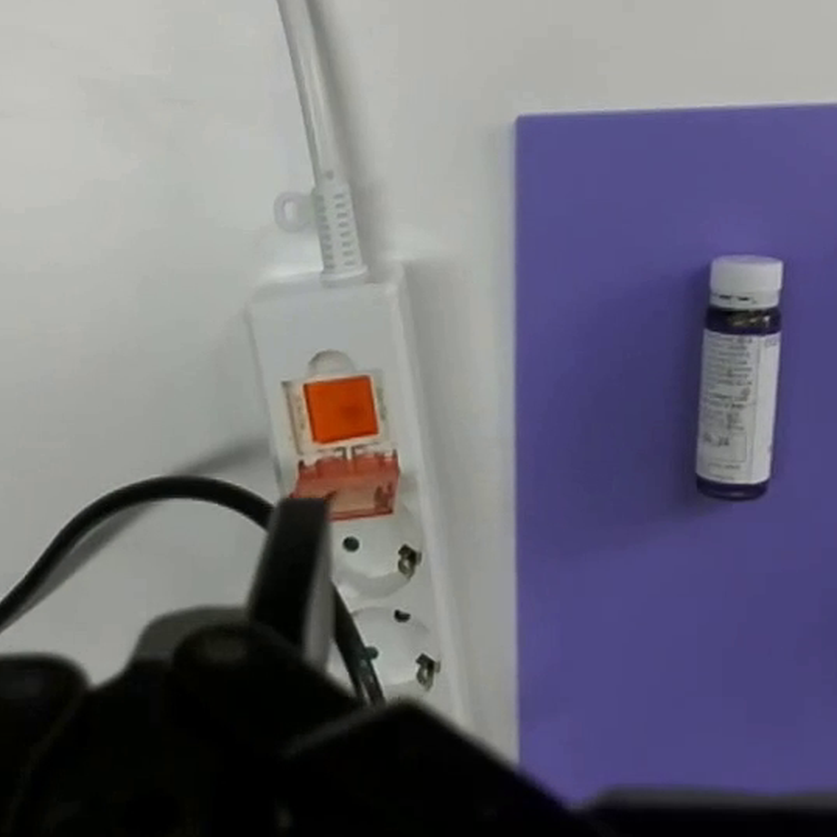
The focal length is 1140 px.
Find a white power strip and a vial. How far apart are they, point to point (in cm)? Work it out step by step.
White power strip: pixel (330, 327), depth ≈ 35.8 cm
Vial: pixel (744, 280), depth ≈ 36.2 cm
Gap across the image ≈ 13.2 cm
Depth gap = 36.2 - 35.8 = 0.4 cm
Distance = √(gap across the image² + depth gap²) = √(13.2² + 0.4²) = 13.2 cm
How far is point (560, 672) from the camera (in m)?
0.430
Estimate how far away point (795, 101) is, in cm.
36.5
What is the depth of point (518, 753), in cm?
44.1
